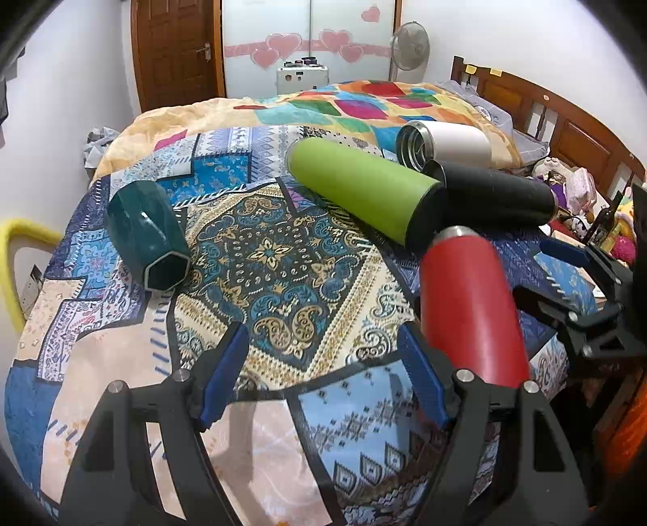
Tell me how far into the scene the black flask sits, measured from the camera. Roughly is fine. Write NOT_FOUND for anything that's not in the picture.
Around 21 cm
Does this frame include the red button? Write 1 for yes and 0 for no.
0
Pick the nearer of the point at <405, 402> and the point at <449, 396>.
The point at <449, 396>
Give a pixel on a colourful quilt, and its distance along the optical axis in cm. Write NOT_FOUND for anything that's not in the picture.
<364, 101>, 73 cm
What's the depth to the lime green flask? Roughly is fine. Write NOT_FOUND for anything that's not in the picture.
Around 20 cm
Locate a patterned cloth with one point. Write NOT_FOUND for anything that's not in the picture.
<283, 259>
